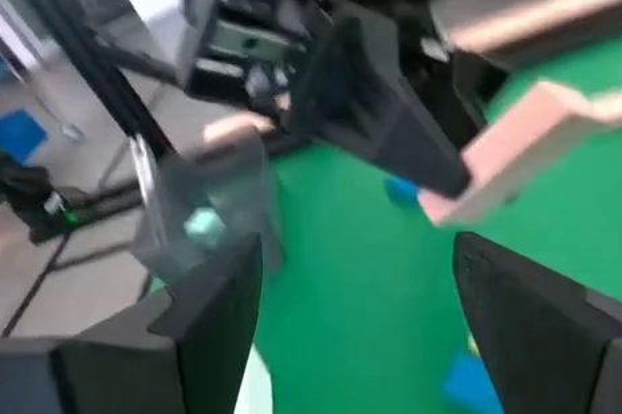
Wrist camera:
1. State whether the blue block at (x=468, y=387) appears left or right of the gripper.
Right
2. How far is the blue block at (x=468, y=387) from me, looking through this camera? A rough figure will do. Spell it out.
Twenty-seven centimetres
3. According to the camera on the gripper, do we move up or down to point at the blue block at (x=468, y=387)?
Down
